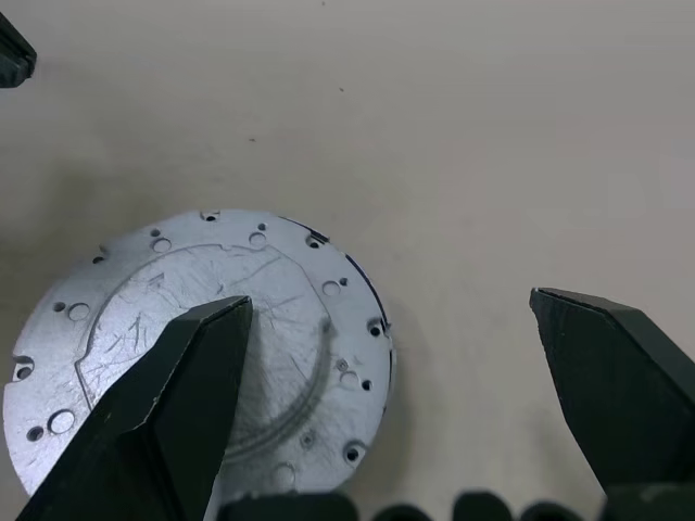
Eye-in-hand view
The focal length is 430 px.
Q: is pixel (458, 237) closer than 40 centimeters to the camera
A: Yep
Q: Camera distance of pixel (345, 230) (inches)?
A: 6.8 inches
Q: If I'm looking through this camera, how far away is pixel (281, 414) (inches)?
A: 3.7 inches
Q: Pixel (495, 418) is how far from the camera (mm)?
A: 132 millimeters
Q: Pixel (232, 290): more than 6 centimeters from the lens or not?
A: Yep
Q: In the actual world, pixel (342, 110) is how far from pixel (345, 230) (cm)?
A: 7.2 centimeters
